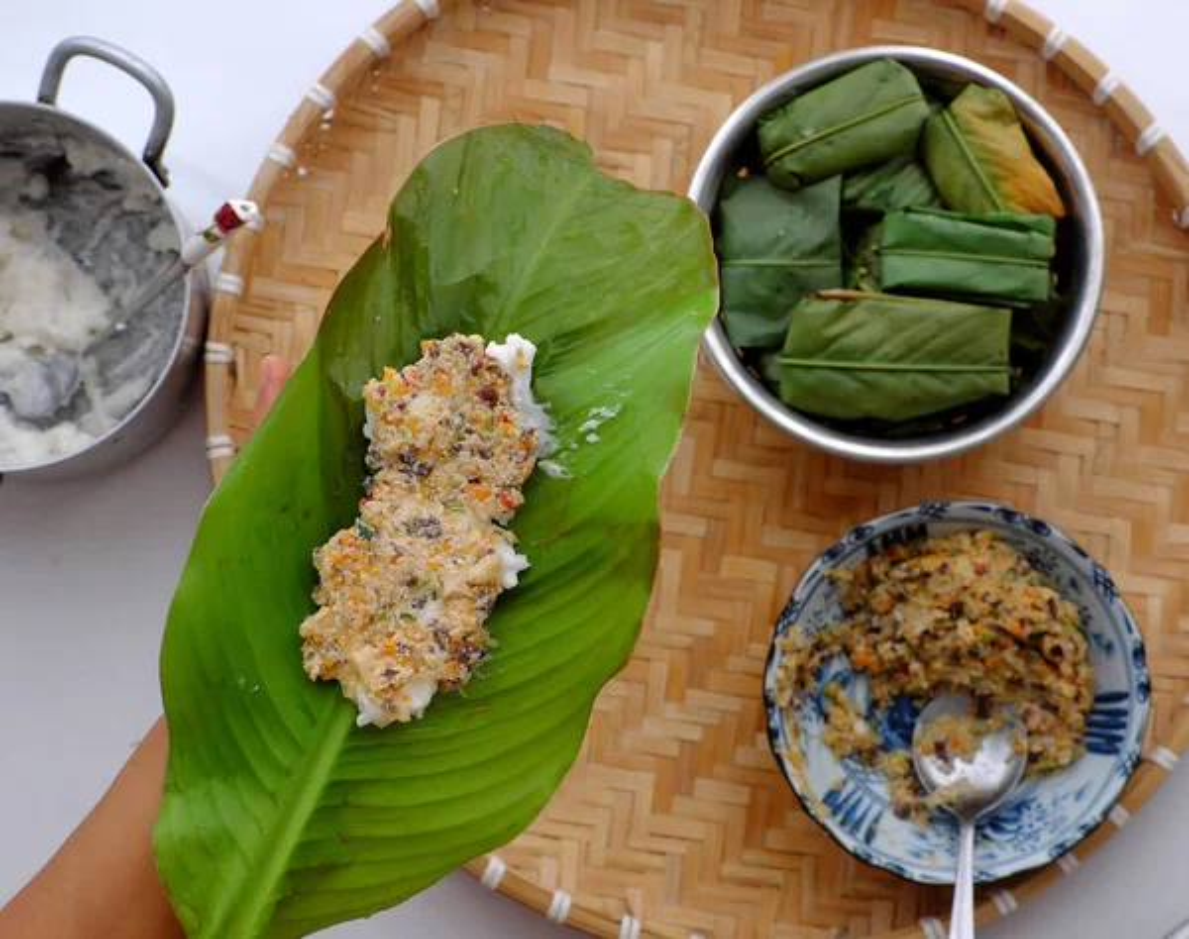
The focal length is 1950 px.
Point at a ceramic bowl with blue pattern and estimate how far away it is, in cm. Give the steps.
Location: (1033, 801)
Opposite edges: (803, 805), (1132, 619)
Size in pixels = sqrt((1132 - 803)^2 + (805 - 619)^2) = 378 px
Actual size ≈ 16.4 cm
Distance from the camera = focal length * actual size / size in pixels = 1950 * 16.4 / 378 = 84.6 cm
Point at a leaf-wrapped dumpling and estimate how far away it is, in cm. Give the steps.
Location: (892, 355)
Opposite edges: (781, 359), (1007, 351)
Size in pixels = sqrt((1007 - 781)^2 + (359 - 351)^2) = 226 px
Actual size ≈ 9.6 cm
Distance from the camera = focal length * actual size / size in pixels = 1950 * 9.6 / 226 = 82.8 cm
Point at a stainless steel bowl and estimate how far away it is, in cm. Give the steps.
Location: (1075, 244)
Opposite edges: (833, 58), (999, 434)
Size in pixels = sqrt((999 - 833)^2 + (434 - 58)^2) = 411 px
Actual size ≈ 17.6 cm
Distance from the camera = focal length * actual size / size in pixels = 1950 * 17.6 / 411 = 83.5 cm
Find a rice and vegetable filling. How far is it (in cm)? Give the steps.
Location: (429, 529)
Opposite edges: (365, 724), (492, 343)
Size in pixels = sqrt((492 - 365)^2 + (724 - 343)^2) = 402 px
Actual size ≈ 14.5 cm
Distance from the camera = focal length * actual size / size in pixels = 1950 * 14.5 / 402 = 70.3 cm
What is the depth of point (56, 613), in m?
0.919
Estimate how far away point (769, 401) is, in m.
0.835
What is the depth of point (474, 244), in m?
0.722
